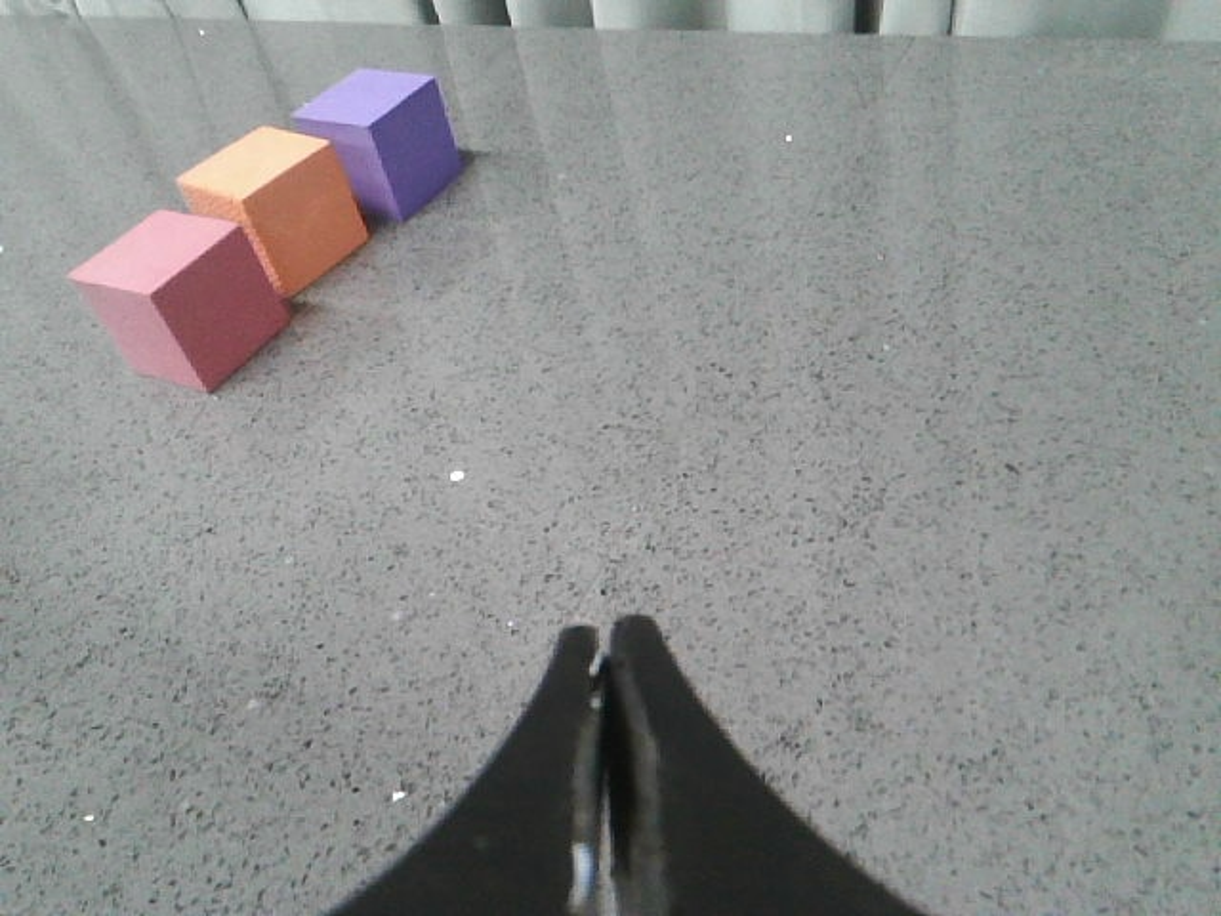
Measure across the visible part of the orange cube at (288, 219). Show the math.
True size: about 8.2 cm
Endpoints: (237, 142), (324, 272)
Apparent size = sqrt((324 - 237)^2 + (272 - 142)^2) = 156 px
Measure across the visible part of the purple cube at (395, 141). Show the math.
True size: about 8.2 cm
Endpoints: (345, 78), (436, 191)
Apparent size = sqrt((436 - 345)^2 + (191 - 78)^2) = 145 px
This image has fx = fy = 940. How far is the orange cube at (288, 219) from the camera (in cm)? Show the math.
Depth = focal length * true size / apparent size = 940 * 8.2 / 156 = 49.4 cm
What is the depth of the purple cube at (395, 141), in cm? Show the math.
Depth = focal length * true size / apparent size = 940 * 8.2 / 145 = 53.2 cm
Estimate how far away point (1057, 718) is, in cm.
27.2
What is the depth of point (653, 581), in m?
0.33
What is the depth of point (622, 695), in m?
0.09
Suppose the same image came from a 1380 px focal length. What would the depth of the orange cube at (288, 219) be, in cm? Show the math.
Depth = focal length * true size / apparent size = 1380 * 8.2 / 156 = 72.5 cm
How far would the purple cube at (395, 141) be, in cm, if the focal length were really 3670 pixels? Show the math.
Depth = focal length * true size / apparent size = 3670 * 8.2 / 145 = 207.5 cm
